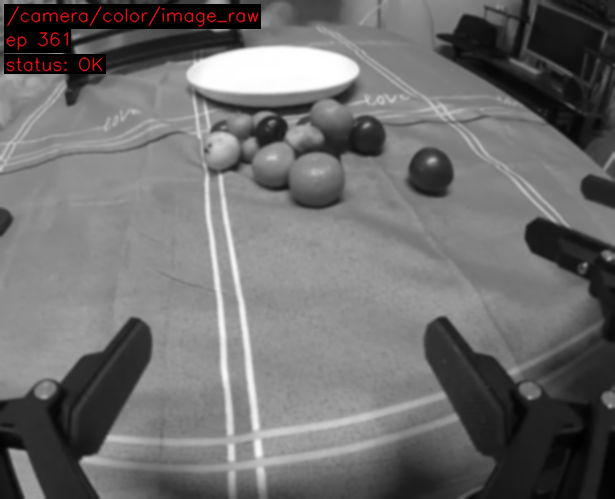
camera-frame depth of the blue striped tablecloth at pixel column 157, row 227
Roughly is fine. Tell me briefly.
Maybe 245 mm.
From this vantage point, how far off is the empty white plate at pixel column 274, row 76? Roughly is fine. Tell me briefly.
Maybe 474 mm.
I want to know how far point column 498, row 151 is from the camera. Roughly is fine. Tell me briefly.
Maybe 347 mm.
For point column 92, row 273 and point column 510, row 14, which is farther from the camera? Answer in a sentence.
Point column 510, row 14 is further away.
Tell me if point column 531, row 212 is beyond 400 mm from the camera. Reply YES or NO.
NO
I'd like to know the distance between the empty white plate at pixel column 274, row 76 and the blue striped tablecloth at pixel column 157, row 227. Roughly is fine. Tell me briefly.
Somewhere around 349 mm.
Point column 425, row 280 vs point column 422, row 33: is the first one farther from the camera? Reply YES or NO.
NO
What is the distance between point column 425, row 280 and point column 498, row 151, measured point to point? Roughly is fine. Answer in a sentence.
That's roughly 245 mm.
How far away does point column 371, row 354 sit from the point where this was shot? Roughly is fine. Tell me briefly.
Roughly 177 mm from the viewpoint.
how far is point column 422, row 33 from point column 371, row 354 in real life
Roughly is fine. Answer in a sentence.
I'd say 1553 mm.
